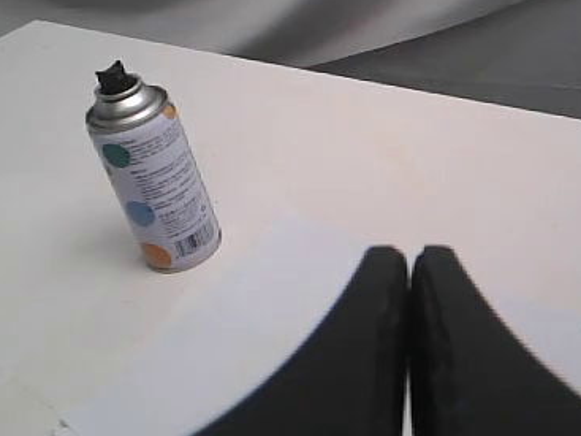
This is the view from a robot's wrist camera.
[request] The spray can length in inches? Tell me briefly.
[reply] About 6.2 inches, I think.
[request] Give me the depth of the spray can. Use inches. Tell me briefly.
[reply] It's about 20.2 inches away.
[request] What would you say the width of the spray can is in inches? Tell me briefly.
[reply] Best guess: 2.2 inches.
